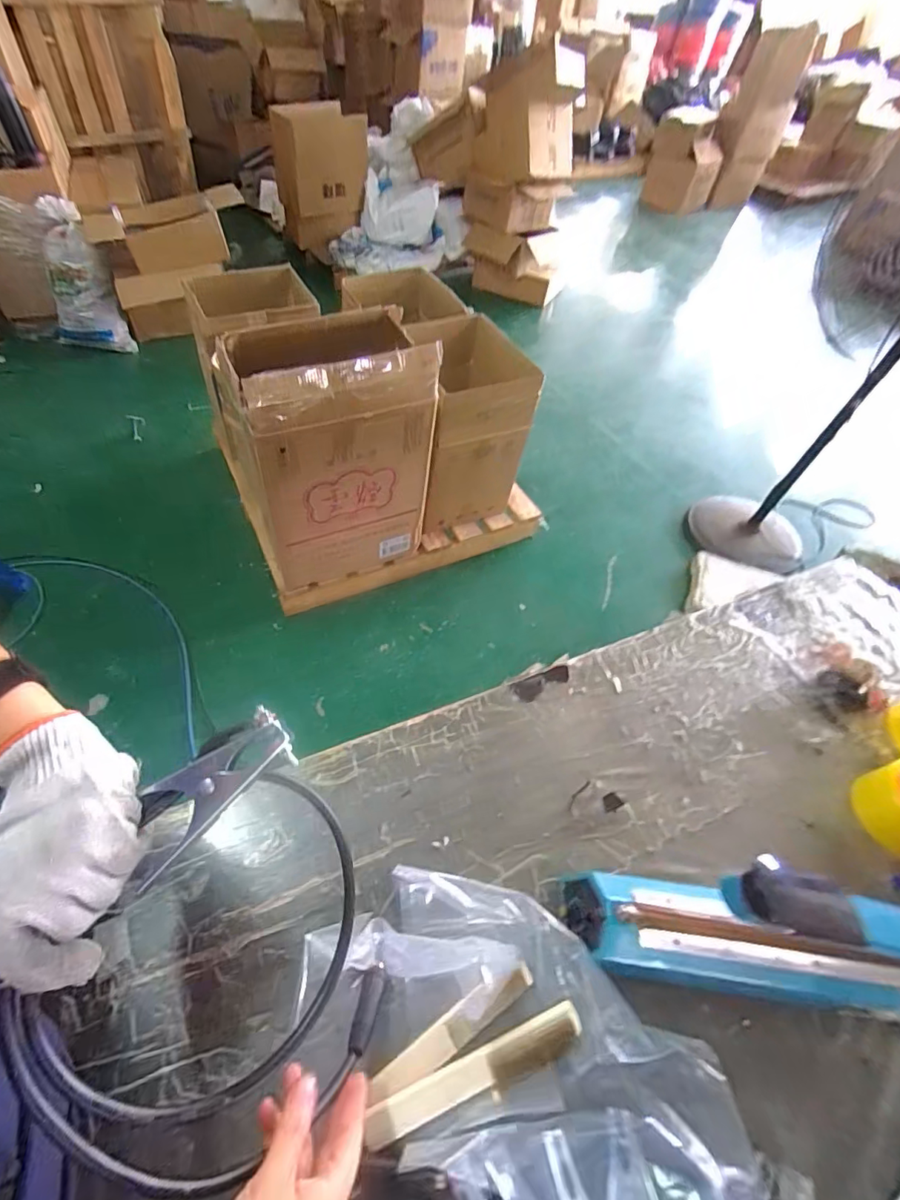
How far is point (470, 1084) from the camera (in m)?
0.406
